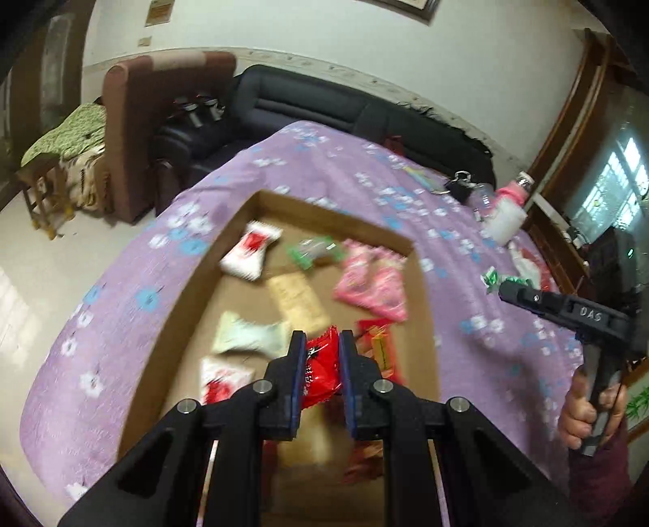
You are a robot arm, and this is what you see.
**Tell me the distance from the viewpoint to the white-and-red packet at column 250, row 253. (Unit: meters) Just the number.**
0.227

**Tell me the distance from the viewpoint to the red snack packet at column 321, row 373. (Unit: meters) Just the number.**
0.104

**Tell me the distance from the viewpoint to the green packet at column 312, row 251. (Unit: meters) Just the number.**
0.258

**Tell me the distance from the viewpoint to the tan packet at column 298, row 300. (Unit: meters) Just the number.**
0.218

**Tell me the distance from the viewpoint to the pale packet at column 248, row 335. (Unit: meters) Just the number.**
0.174

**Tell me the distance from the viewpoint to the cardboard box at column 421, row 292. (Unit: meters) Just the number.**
0.251

